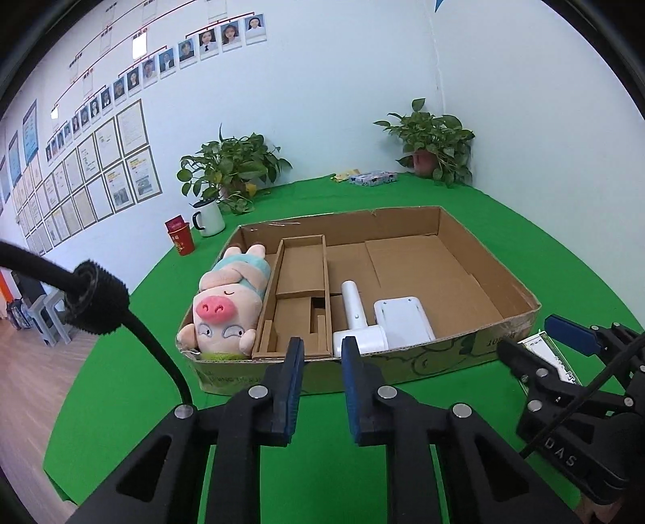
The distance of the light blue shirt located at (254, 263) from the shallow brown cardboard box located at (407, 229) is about 344 mm.
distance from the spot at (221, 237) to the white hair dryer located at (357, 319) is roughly 570 mm
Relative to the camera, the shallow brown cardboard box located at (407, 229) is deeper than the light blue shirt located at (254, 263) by 183 mm.
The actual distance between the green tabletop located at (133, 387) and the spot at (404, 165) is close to 1348 mm.
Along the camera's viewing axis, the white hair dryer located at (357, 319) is 289 mm out.
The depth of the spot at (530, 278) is 357 mm.
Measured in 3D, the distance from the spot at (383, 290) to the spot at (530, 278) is 311 mm.
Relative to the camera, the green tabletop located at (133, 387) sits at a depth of 267 mm.
